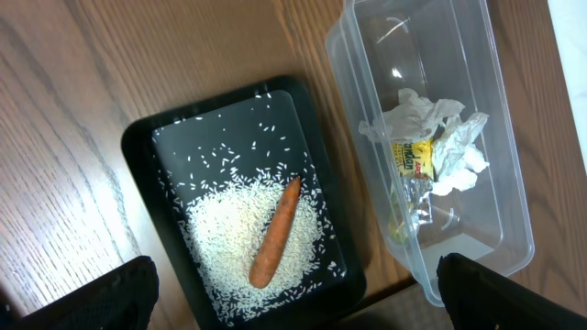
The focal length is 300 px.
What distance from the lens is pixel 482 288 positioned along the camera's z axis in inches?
2.94

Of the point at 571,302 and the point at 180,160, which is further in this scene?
the point at 571,302

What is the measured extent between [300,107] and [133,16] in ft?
0.64

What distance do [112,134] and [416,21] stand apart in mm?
363

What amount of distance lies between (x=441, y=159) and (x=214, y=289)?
0.31 metres

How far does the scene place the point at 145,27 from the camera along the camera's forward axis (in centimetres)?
30.2

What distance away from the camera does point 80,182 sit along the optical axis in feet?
1.01

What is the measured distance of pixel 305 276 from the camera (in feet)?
1.21

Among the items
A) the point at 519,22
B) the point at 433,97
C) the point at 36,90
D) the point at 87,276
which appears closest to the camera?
the point at 36,90

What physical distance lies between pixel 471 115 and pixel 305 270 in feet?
0.85

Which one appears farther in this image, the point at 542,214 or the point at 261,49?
the point at 542,214

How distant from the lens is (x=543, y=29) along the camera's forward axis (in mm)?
403

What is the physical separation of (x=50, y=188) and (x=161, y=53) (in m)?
0.18

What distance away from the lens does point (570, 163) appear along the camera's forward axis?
0.44 m

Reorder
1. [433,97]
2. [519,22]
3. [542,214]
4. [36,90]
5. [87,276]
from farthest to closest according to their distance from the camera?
1. [542,214]
2. [519,22]
3. [433,97]
4. [87,276]
5. [36,90]

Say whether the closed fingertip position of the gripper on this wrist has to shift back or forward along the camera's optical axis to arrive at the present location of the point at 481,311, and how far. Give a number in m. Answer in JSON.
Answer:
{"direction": "back", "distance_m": 0.019}

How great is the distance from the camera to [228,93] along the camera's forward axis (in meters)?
0.31

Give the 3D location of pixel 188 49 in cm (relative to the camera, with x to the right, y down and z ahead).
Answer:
(-11.3, -12.2, 31.3)

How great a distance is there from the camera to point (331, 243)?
1.220 ft

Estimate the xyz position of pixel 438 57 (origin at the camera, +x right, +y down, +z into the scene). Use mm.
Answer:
(164, -124, 338)

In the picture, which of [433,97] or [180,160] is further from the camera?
[433,97]

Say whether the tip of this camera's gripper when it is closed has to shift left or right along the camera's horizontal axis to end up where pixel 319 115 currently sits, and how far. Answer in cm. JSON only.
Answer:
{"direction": "right", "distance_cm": 2.9}

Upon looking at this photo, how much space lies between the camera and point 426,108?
0.33 m

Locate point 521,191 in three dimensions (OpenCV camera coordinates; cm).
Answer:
(23.5, 2.7, 30.6)

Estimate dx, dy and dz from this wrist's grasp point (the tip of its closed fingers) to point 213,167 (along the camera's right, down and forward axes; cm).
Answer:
(-9.0, -3.2, 23.6)

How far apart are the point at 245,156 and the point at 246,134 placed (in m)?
0.03

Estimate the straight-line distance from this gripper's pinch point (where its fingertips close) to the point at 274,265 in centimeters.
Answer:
25.3
